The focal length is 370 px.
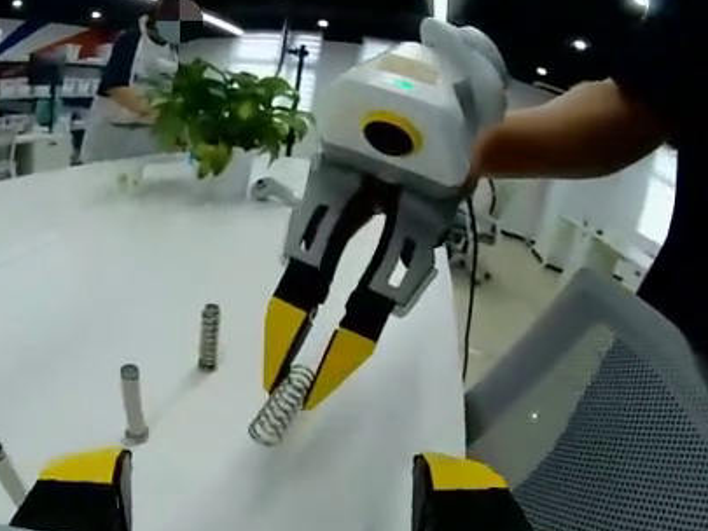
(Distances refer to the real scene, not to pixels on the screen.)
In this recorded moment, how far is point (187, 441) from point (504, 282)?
356.9 cm

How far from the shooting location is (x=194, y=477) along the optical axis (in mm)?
178

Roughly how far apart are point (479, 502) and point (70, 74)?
6226 mm

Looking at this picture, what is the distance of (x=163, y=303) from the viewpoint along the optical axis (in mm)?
351

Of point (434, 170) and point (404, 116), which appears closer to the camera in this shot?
point (404, 116)

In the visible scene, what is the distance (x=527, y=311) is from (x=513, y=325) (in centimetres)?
44.6

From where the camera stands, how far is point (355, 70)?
0.140 meters

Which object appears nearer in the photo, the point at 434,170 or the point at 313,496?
the point at 434,170

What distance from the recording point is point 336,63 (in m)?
4.913

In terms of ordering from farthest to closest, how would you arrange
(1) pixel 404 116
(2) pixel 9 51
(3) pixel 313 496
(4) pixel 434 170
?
(2) pixel 9 51
(3) pixel 313 496
(4) pixel 434 170
(1) pixel 404 116

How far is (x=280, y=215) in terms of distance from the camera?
0.772 meters

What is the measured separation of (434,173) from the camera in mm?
168

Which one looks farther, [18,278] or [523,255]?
[523,255]

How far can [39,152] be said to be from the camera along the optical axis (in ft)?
6.956

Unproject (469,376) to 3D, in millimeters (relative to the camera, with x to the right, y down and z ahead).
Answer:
(613, 554, 1791)

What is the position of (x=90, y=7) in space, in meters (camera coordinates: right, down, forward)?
(-3.637, -4.056, 3.472)

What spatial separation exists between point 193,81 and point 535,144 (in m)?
0.706

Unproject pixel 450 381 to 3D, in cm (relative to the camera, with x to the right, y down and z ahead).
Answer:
(9.8, 11.1, 34.3)

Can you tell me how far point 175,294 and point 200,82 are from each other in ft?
1.793

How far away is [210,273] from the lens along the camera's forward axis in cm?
44.2

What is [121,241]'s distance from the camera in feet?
1.550

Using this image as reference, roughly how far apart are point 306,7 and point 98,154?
4.310 m

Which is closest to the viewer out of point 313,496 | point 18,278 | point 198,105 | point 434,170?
point 434,170
